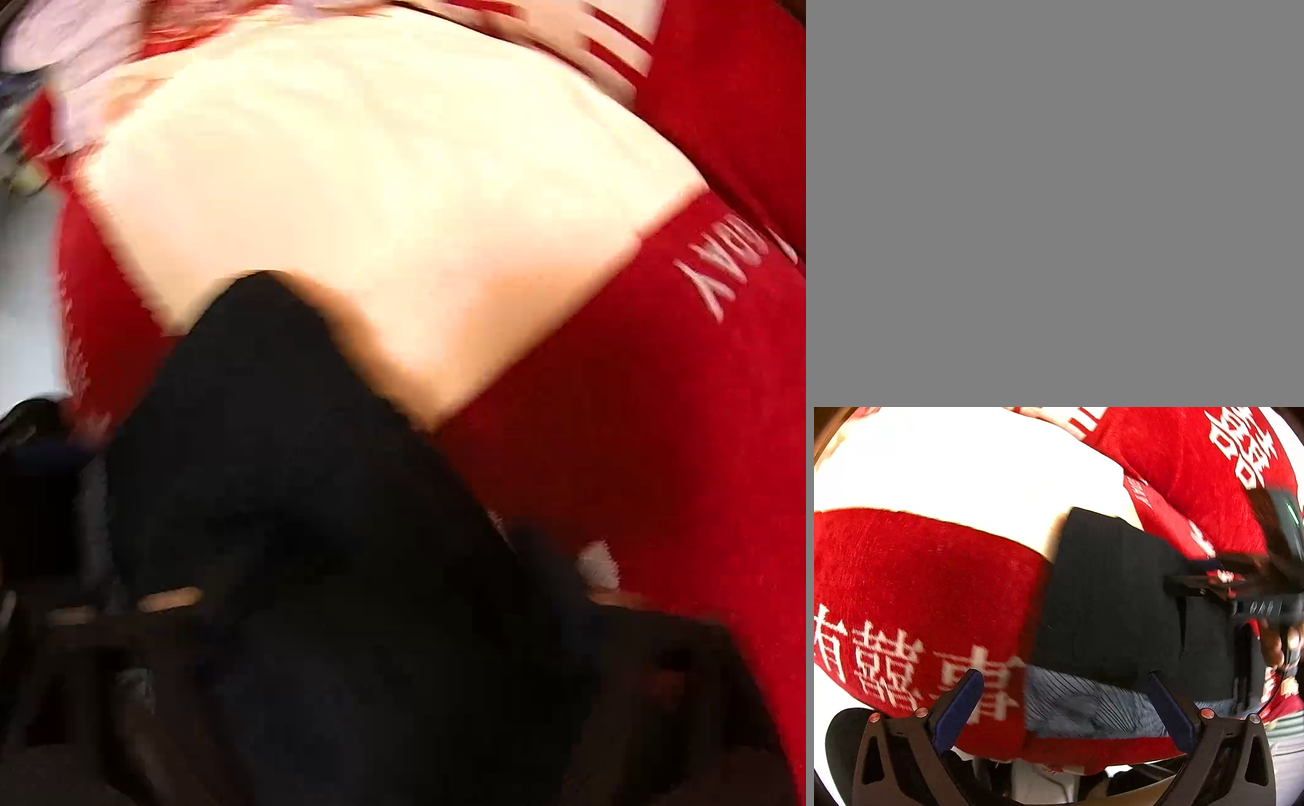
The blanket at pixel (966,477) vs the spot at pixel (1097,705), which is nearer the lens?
the spot at pixel (1097,705)
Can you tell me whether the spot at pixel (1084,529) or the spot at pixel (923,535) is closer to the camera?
the spot at pixel (923,535)
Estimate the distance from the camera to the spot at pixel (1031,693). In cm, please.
~10 cm
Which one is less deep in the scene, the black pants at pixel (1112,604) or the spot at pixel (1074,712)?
the spot at pixel (1074,712)
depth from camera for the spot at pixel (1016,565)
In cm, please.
~13 cm
